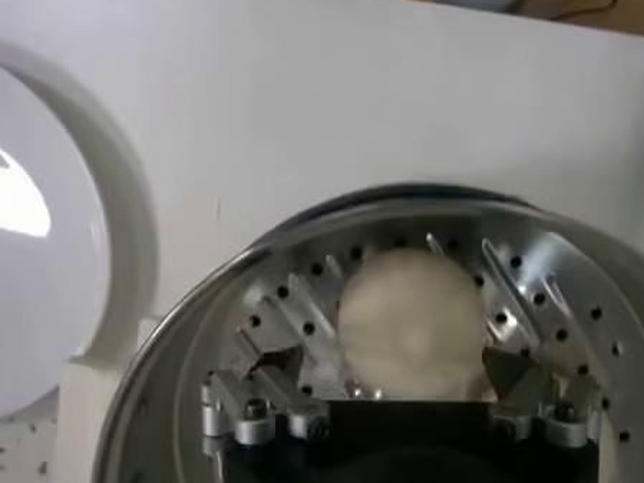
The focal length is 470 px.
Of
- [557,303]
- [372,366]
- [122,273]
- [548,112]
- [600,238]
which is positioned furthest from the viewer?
[122,273]

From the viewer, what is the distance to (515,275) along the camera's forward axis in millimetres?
247

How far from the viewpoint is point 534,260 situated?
0.799 feet

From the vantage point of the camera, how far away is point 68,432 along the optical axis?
0.762 feet

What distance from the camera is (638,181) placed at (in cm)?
36.5

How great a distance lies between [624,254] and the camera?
171mm

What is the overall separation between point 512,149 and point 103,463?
34.2cm

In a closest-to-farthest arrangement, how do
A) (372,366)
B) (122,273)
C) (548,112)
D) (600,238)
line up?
(600,238)
(372,366)
(548,112)
(122,273)

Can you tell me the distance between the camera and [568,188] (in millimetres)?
371

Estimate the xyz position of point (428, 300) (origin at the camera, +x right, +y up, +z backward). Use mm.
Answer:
(51, -28, -219)

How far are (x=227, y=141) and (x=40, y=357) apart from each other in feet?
0.811

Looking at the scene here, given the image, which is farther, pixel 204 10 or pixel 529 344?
pixel 204 10

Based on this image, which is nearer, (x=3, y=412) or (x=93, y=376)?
(x=93, y=376)

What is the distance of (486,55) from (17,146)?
0.385 meters

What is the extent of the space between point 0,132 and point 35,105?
4.7 centimetres

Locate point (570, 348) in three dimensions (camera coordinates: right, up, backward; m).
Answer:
(0.139, -0.060, -0.248)

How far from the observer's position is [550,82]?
361 millimetres

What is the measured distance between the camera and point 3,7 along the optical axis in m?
0.395

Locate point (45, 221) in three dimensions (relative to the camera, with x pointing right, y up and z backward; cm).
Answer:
(-22.8, 1.7, -41.5)

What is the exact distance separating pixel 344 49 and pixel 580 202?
231 millimetres

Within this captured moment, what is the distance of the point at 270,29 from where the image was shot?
0.377m

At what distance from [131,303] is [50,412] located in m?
0.135

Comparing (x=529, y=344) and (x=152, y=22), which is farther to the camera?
(x=152, y=22)
